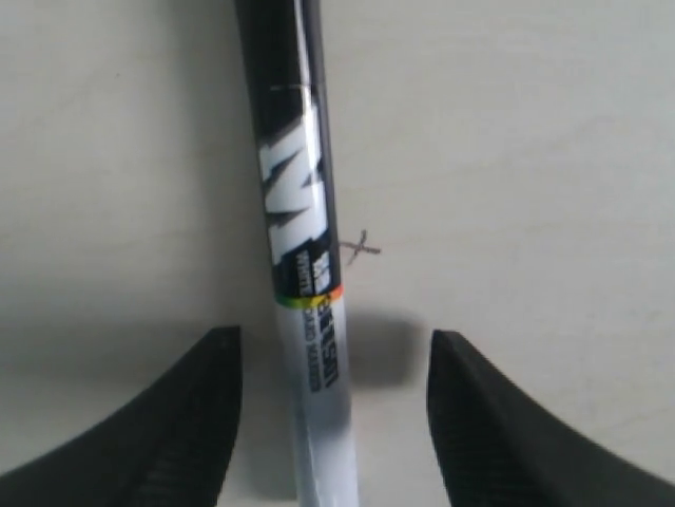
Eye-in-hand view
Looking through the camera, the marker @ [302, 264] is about 10.0 centimetres away.
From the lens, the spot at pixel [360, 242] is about 11.7 centimetres away.
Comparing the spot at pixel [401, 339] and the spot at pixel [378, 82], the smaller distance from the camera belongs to the spot at pixel [378, 82].
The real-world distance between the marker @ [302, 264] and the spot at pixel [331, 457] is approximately 4.8 centimetres.
